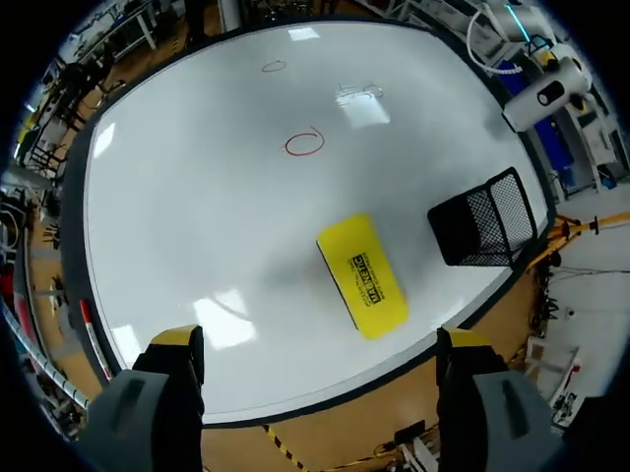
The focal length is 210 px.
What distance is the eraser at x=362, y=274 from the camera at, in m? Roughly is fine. 0.17 m or so.
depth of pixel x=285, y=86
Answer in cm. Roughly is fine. Somewhere near 22 cm.
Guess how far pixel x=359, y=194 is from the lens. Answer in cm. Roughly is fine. It's roughly 21 cm from the lens.
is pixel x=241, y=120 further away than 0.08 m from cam Yes
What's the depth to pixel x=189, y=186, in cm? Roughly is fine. It's roughly 19 cm from the lens.
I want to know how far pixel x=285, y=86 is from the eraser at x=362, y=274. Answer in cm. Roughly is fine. My estimate is 25 cm.
